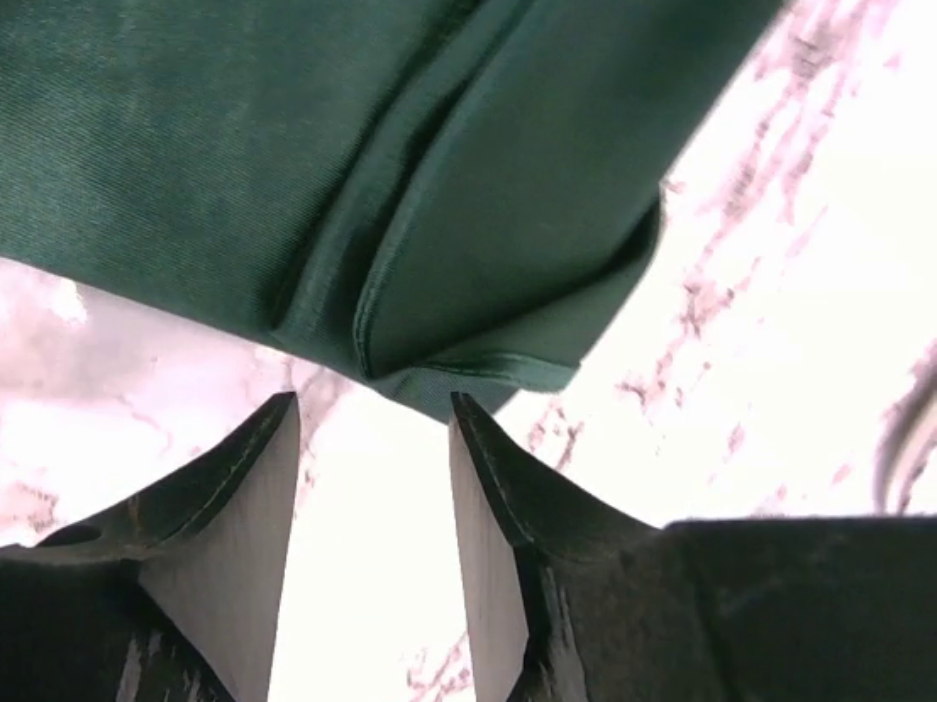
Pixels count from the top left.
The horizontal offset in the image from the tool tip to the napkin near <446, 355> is 0.02 meters to the right.
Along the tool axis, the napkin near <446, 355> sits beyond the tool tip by 0.03 meters.
